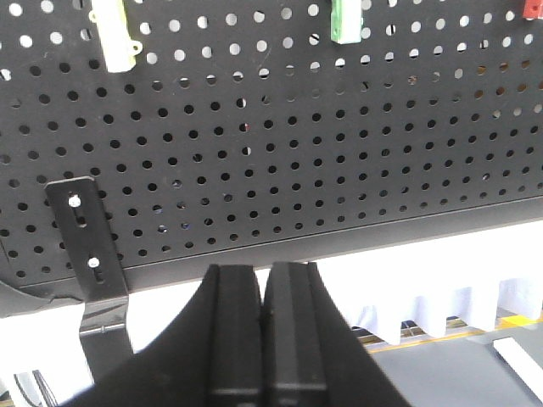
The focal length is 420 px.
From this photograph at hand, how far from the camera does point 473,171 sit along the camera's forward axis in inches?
12.19

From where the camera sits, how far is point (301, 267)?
10.5cm

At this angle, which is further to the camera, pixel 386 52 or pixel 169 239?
pixel 169 239

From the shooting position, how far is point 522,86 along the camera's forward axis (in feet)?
0.950

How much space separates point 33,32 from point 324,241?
22.9 centimetres

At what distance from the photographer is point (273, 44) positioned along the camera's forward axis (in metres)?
0.250

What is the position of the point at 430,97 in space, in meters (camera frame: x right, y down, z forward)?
(0.113, -0.058, 0.280)

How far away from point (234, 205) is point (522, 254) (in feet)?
0.740

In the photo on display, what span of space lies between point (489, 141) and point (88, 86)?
0.885 feet

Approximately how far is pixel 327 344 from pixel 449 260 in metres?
0.279

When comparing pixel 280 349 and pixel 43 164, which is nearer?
pixel 280 349

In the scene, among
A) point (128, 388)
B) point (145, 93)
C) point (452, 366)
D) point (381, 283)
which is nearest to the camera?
point (128, 388)

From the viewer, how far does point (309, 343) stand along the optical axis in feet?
0.252

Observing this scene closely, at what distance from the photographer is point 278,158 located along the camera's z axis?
0.918 feet

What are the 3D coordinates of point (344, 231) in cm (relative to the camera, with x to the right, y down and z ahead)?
(6.2, 3.6, 31.4)

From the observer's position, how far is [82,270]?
286 mm

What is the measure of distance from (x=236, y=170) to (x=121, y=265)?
10.6 cm

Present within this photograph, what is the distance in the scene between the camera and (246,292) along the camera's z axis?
0.094m

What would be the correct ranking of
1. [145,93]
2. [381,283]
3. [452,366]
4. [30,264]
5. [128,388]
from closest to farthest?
[128,388]
[145,93]
[30,264]
[381,283]
[452,366]

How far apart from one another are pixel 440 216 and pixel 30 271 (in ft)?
0.977

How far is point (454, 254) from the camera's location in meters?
0.324

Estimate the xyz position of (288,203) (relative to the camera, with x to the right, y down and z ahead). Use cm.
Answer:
(2.0, 1.3, 29.5)

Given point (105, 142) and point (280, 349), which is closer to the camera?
point (280, 349)
